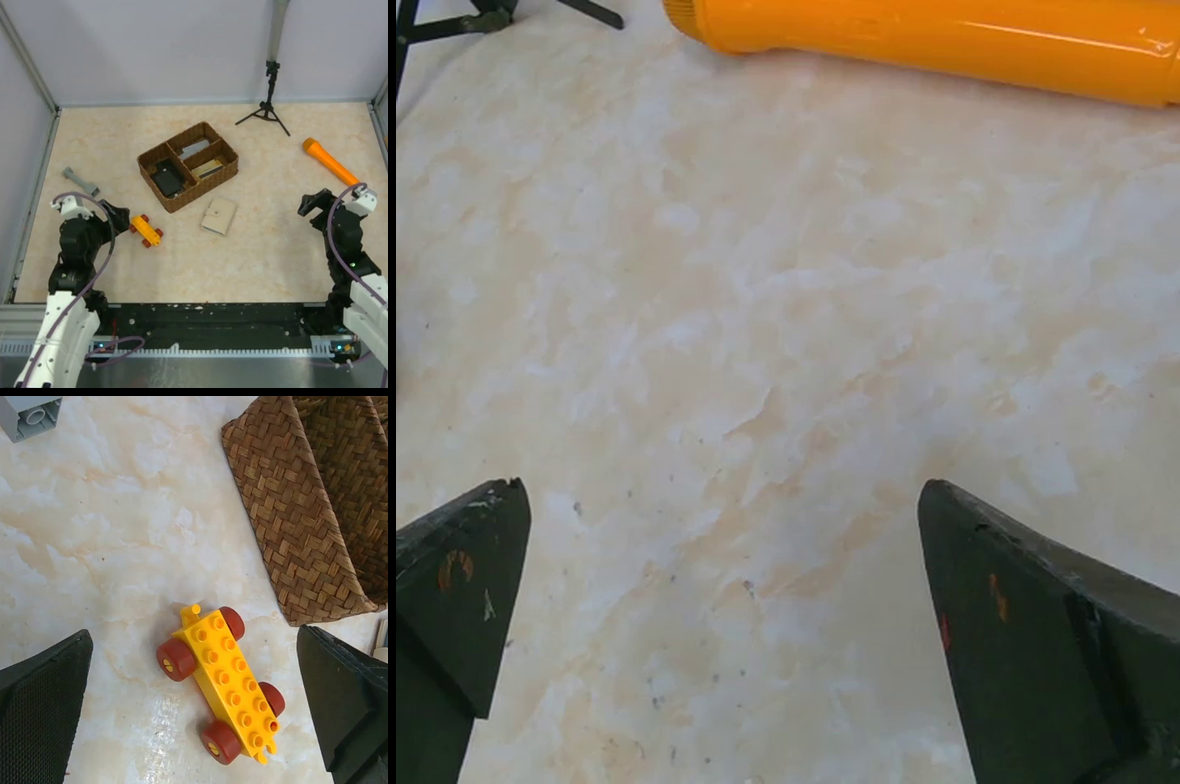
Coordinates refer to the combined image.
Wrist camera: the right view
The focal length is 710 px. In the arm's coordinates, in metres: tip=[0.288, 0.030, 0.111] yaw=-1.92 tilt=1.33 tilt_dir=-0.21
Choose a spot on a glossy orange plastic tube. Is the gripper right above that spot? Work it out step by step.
Glossy orange plastic tube: pixel (966, 37)
Spot straight below the gripper: (864, 571)
Offset right in the picture ≈ 0.061 m
Offset up in the picture ≈ 0.173 m
Picture right, in the arm's axes = (cos(yaw), sin(yaw)) = (cos(-1.92), sin(-1.92)) = (-0.342, -0.940)
Picture up, in the arm's axes = (-sin(yaw), cos(yaw)) = (0.940, -0.342)
Move = offset right × picture right + offset up × picture up = 0.061 × (-0.342, -0.940) + 0.173 × (0.940, -0.342) = (0.142, -0.117) m
New position = tip + move = (0.288, 0.030) + (0.142, -0.117) = (0.430, -0.087) m
Length of the move = √(0.142² + (-0.117)²) = 0.184 m
Lined up (within 0.02 m)? 0.184 ≥ 0.02, so no
